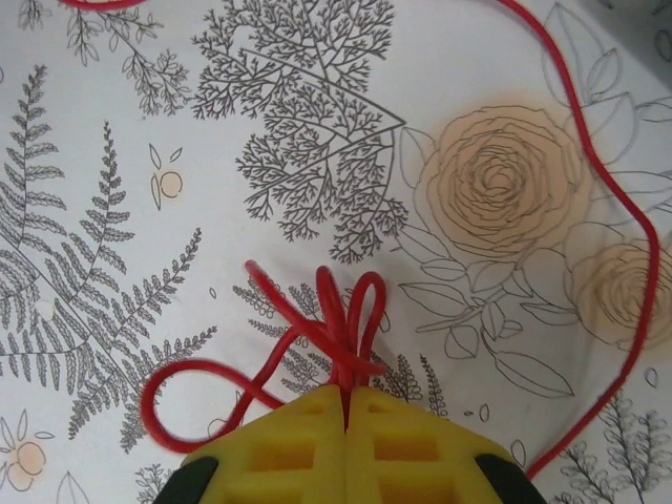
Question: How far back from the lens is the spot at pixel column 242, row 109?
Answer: 113 mm

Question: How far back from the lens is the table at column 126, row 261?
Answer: 121 mm

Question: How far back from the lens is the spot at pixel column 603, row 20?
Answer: 97 mm

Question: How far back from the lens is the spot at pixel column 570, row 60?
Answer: 98 mm

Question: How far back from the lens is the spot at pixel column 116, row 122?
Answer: 120 mm

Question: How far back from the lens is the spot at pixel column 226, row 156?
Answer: 115 mm

